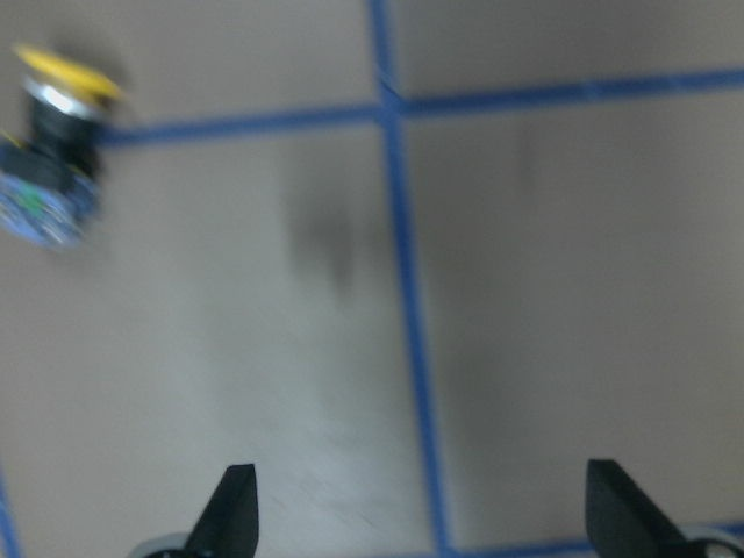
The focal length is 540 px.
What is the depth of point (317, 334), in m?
0.285
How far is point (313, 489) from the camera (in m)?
0.299
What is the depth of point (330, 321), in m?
0.284
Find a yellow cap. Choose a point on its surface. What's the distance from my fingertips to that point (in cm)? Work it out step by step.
Where the fingertips would meet: pixel (416, 474), depth ≈ 16.0 cm
Yellow cap: pixel (86, 84), depth ≈ 23.6 cm
Ahead = object depth - fingertip depth = 23.6 - 16.0 = 7.6 cm
Right of the fingertips ≈ -13.9 cm
Down from the fingertips ≈ -14.4 cm
Straight-line distance = √(ahead² + right² + down²) = √(7.6² + (-13.9)² + (-14.4)²) = 21.4 cm
